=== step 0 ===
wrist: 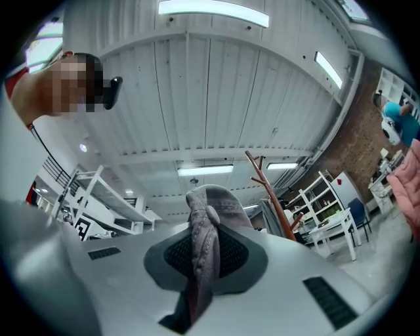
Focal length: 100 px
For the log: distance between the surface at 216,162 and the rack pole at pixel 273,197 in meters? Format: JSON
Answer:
{"estimate_m": 2.02}
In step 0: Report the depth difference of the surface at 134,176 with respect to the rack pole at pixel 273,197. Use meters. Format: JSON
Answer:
{"estimate_m": 1.90}
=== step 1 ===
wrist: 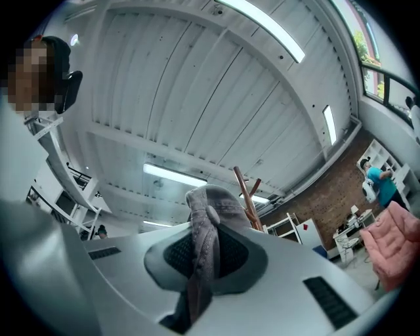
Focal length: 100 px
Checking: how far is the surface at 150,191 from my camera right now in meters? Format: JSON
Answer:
{"estimate_m": 2.58}
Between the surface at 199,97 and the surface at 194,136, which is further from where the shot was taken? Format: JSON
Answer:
{"estimate": "surface at 194,136"}
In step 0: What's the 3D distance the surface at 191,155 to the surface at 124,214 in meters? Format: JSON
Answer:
{"estimate_m": 2.03}
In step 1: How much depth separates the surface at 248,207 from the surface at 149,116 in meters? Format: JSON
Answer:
{"estimate_m": 0.91}
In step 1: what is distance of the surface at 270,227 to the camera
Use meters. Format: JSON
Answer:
{"estimate_m": 2.94}
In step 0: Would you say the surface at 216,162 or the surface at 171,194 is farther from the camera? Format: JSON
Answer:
{"estimate": "surface at 171,194"}
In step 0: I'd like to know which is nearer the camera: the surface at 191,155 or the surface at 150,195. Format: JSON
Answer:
{"estimate": "surface at 191,155"}
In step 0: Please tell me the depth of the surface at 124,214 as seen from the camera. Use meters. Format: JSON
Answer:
{"estimate_m": 1.68}
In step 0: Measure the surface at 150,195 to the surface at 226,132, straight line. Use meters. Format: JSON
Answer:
{"estimate_m": 3.25}
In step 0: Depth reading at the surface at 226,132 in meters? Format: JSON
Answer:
{"estimate_m": 1.89}
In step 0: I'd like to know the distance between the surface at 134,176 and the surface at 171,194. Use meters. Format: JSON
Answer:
{"estimate_m": 1.35}
